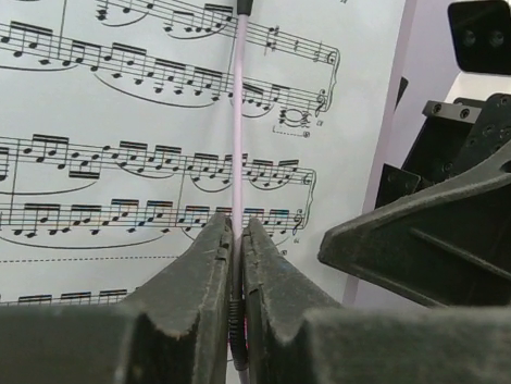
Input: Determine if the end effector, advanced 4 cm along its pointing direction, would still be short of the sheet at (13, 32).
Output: no
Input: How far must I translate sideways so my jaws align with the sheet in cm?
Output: 5.8 cm left or so.
